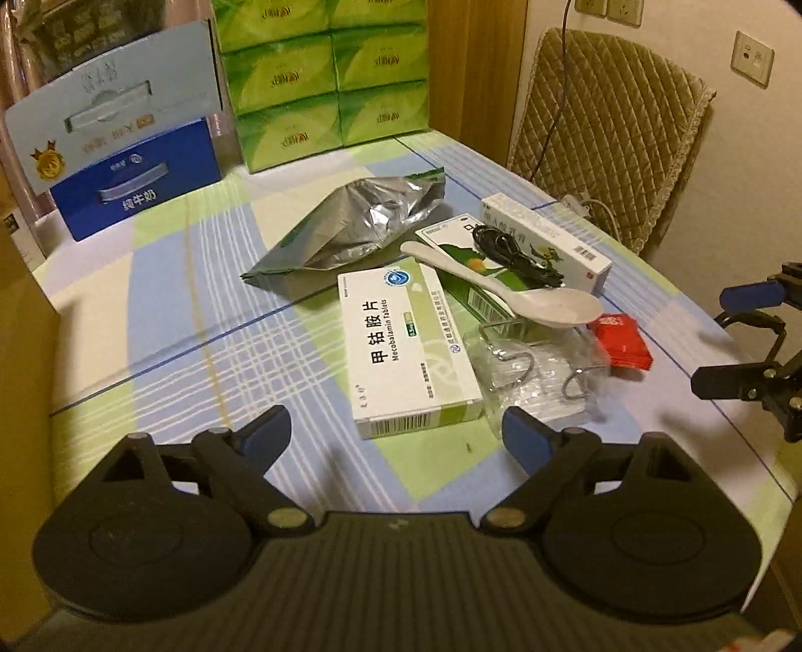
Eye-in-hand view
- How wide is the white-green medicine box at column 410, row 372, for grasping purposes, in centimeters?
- 6.9 centimetres
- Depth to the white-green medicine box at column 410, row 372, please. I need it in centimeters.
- 20.8 centimetres
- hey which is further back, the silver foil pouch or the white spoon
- the silver foil pouch
